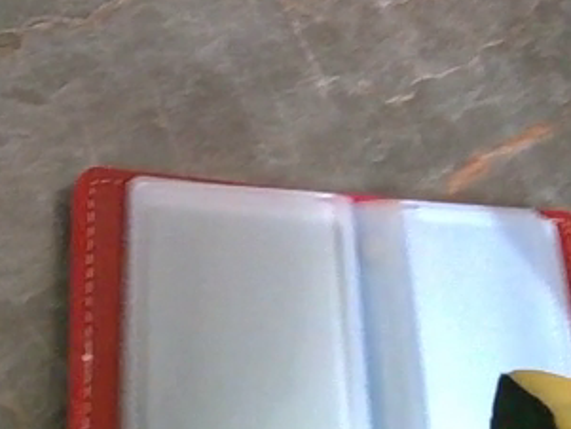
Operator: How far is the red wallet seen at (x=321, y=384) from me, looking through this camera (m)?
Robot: The depth of the red wallet seen at (x=321, y=384) is 0.175 meters.
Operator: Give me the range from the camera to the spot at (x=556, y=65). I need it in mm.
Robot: The spot at (x=556, y=65) sits 263 millimeters from the camera.
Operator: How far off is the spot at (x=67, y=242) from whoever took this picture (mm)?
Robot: The camera is separated from the spot at (x=67, y=242) by 162 millimeters.
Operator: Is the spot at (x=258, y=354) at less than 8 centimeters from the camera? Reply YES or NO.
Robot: NO
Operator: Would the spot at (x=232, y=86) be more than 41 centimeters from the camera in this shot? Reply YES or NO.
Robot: NO
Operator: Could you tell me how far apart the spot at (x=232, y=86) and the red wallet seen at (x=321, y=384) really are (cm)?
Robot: Straight-line distance, the spot at (x=232, y=86) to the red wallet seen at (x=321, y=384): 7.7 centimeters.
